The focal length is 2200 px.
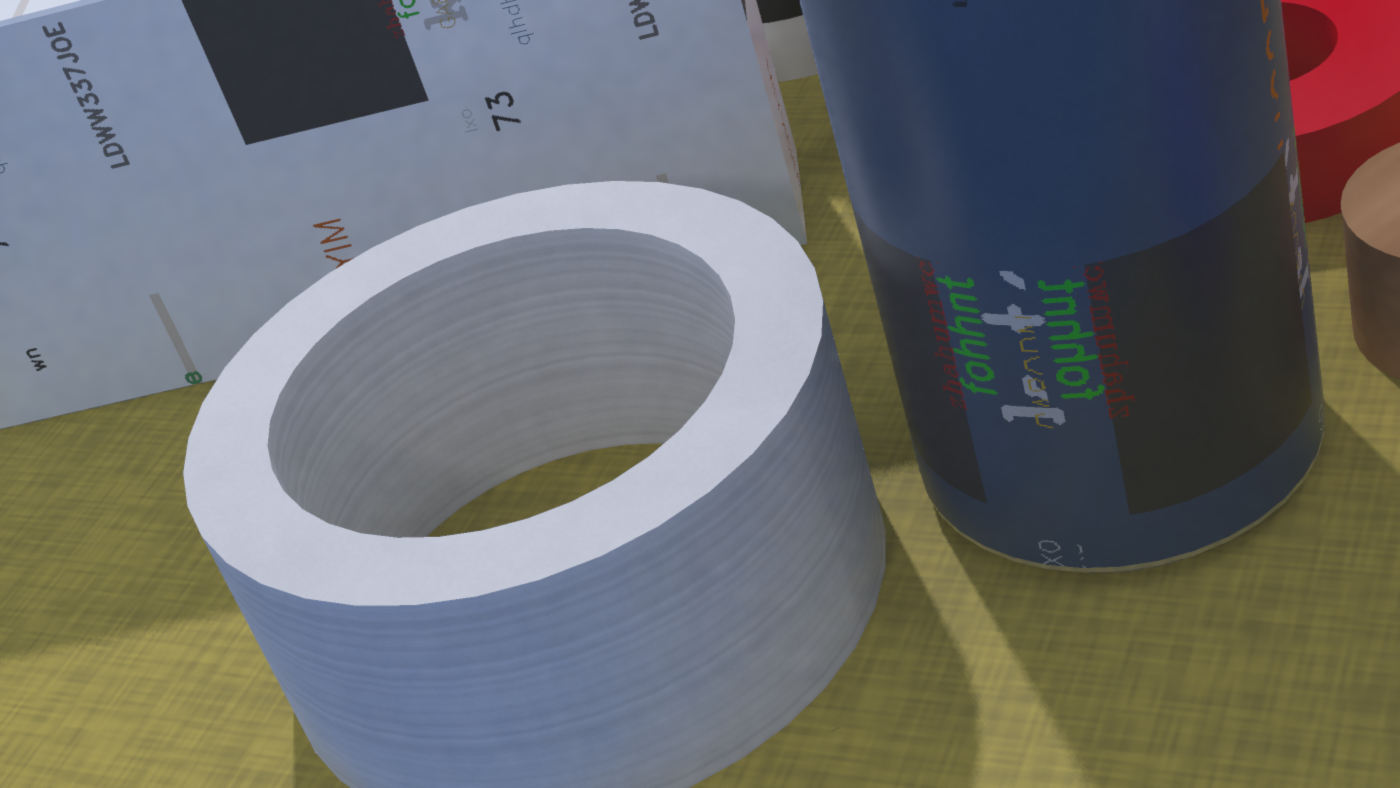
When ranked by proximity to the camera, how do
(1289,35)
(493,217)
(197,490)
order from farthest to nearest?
(1289,35)
(493,217)
(197,490)

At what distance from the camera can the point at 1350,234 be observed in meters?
0.35

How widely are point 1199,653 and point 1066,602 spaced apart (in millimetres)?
24

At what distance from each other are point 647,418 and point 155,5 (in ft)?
0.38

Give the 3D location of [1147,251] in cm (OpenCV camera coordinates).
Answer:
(6.1, -2.0, 30.1)

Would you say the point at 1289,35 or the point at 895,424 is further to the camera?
the point at 1289,35

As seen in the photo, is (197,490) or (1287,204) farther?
(197,490)

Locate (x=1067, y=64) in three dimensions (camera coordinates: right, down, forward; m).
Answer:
(0.047, -0.042, 0.283)

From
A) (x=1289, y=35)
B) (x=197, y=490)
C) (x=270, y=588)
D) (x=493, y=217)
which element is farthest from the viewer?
(x=1289, y=35)

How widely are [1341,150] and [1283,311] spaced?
3.24 inches

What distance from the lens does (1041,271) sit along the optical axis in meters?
0.30

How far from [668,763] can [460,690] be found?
3.4 cm

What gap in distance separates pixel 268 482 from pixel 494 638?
5.1cm

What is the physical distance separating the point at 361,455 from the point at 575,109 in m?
0.08

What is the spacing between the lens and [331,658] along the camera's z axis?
319mm

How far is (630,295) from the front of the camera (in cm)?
37.6

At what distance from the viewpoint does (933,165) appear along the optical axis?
29.9 centimetres

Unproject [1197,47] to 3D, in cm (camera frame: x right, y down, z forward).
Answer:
(6.5, -4.5, 28.7)

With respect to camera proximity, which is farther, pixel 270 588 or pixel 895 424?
pixel 895 424

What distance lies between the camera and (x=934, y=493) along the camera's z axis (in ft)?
1.16

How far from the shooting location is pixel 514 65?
16.10 inches

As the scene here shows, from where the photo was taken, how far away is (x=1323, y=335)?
374 mm

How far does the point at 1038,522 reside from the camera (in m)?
0.34
